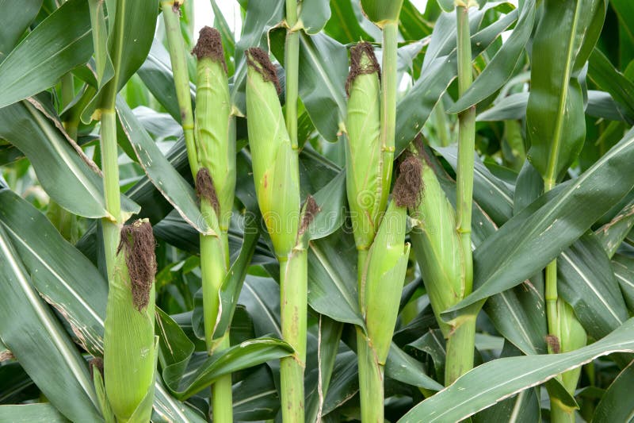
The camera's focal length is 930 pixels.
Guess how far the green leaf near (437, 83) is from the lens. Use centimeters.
It's about 117.0cm away.
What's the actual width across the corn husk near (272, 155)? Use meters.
Approximately 0.051m.
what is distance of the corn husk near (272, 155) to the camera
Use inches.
42.9in or so.
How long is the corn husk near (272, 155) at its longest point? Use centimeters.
Maybe 24.6cm.
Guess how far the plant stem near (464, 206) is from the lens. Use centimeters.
Maybe 113.9cm.
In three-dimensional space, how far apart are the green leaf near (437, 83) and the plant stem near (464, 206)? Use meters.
Best guess: 0.160m.
